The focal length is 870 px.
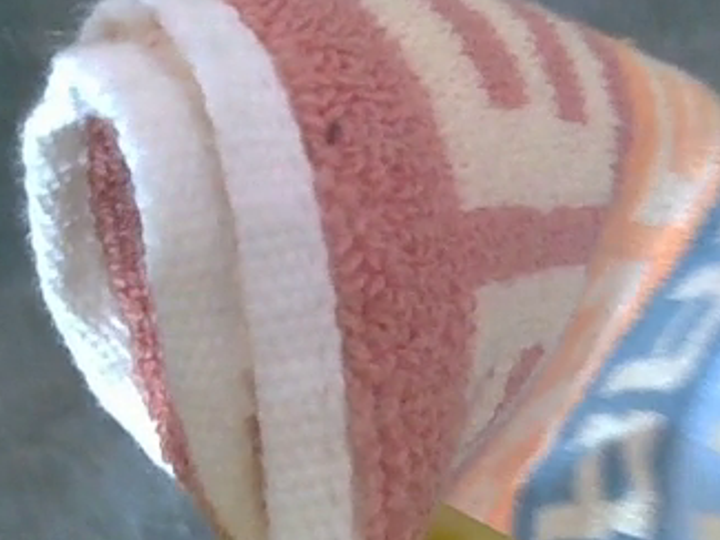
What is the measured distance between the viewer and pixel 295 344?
0.203 feet

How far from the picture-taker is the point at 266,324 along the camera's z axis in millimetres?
61

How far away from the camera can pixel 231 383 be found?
0.202ft

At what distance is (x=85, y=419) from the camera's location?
0.789 feet

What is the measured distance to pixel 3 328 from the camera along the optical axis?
238 mm

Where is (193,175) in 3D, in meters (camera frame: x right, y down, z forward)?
(-0.012, -0.007, 0.060)

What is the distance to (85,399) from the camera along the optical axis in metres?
0.241

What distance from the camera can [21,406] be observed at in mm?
239

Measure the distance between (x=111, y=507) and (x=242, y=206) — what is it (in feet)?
0.666

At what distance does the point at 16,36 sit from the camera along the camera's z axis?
0.239 metres

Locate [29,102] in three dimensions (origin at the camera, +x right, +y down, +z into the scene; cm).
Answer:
(-9.3, -4.7, 24.0)

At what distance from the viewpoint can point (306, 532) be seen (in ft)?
0.207

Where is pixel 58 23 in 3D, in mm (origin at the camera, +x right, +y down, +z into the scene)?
(-86, -70, 241)
